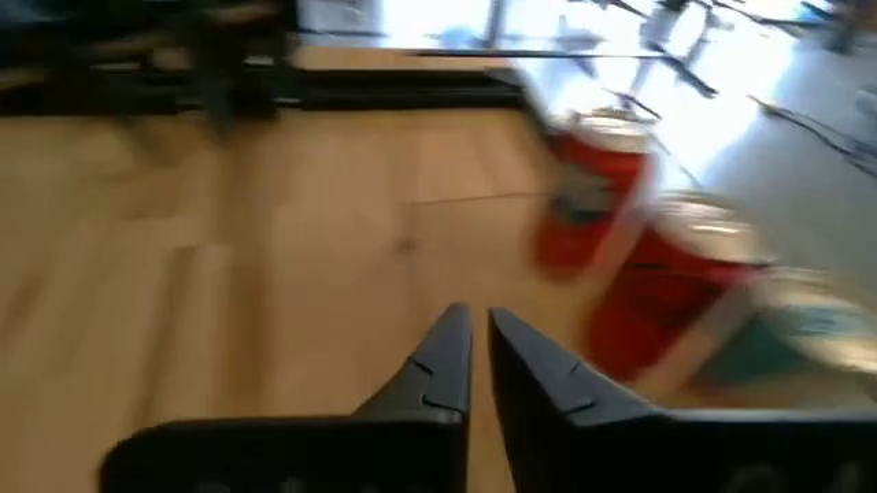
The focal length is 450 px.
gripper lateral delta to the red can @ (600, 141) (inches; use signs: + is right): +3.3
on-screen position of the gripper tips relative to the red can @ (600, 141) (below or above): below
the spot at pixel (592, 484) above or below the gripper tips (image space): below
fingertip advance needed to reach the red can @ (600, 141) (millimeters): 186
